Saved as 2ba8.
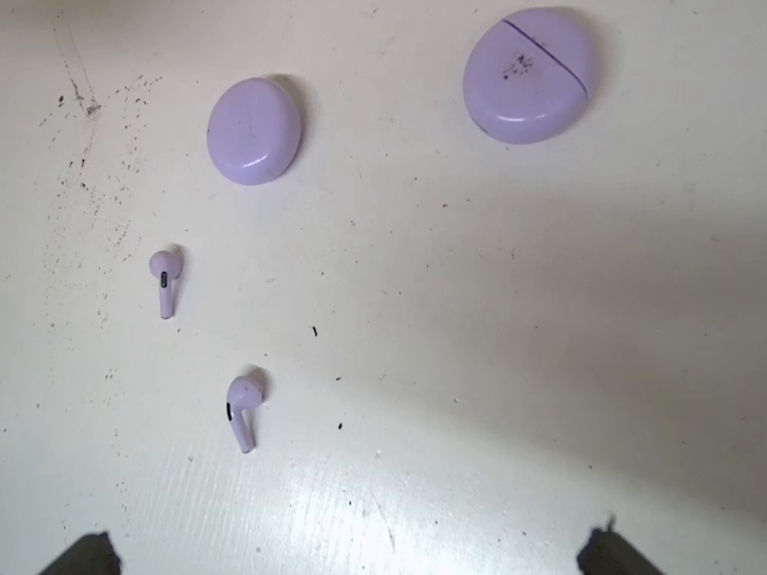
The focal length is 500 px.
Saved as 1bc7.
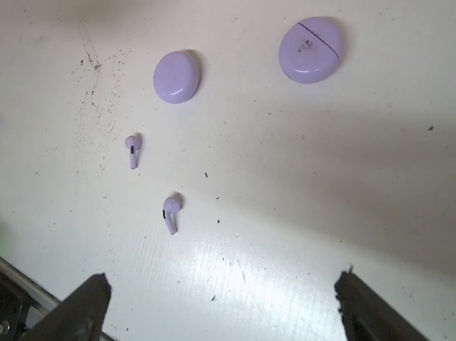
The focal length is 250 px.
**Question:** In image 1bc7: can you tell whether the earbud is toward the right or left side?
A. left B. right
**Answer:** A

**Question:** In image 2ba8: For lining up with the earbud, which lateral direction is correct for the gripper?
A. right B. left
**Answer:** B

